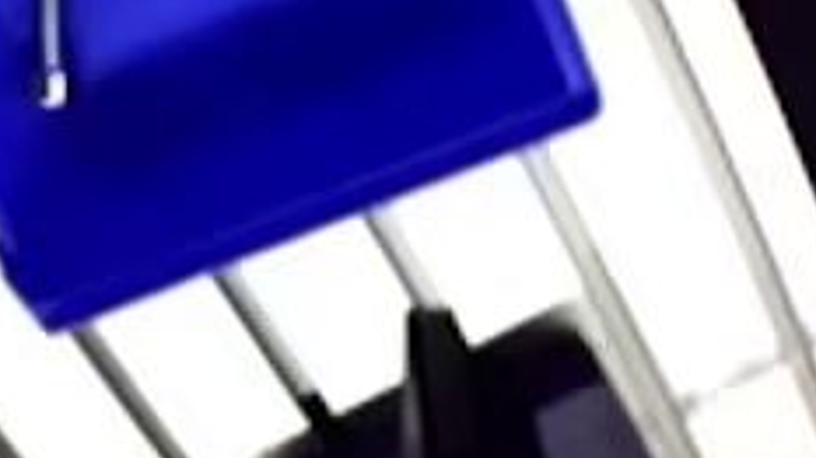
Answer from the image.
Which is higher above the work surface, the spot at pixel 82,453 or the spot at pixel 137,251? The one that's higher is the spot at pixel 137,251.
